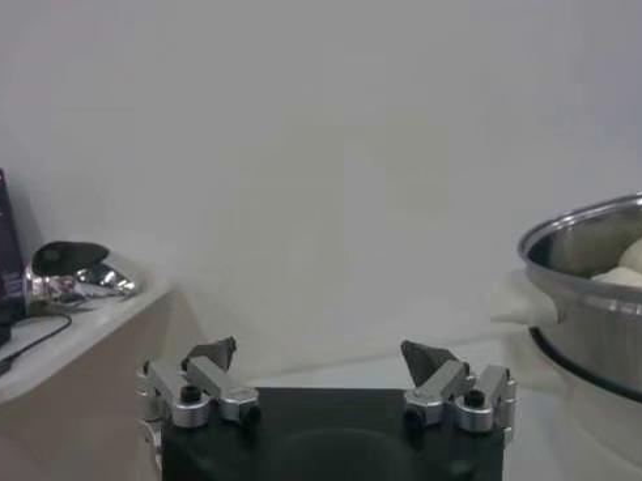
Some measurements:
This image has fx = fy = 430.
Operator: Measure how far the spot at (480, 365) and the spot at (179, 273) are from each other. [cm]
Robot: ~50.2cm
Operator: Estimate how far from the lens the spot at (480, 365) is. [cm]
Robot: ~63.3cm
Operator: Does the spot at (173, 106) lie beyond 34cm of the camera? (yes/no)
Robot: Yes
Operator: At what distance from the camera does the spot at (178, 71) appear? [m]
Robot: ~0.673m
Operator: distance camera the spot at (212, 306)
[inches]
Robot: ~29.1in
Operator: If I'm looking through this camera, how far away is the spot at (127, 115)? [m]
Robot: ~0.693m
